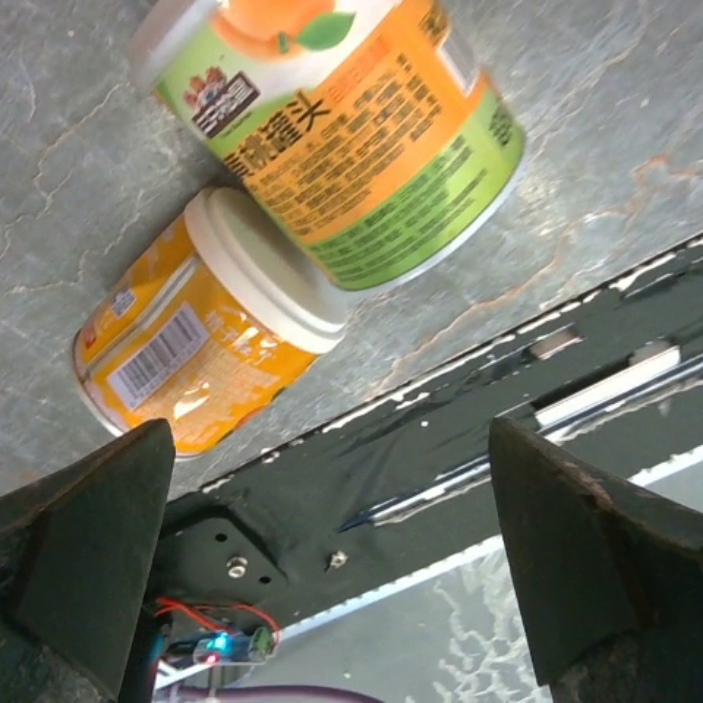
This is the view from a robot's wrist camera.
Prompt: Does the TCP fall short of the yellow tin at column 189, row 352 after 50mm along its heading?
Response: No.

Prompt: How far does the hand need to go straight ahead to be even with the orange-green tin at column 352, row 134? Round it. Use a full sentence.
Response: The remaining forward travel before the fingers are even with the orange-green tin at column 352, row 134 is 4cm.

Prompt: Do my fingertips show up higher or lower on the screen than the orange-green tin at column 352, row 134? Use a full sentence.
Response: The fingertips are lower in the image.

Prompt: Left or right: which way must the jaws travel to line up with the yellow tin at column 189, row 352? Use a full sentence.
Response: To bring the tool in line with the yellow tin at column 189, row 352, nudge it left.

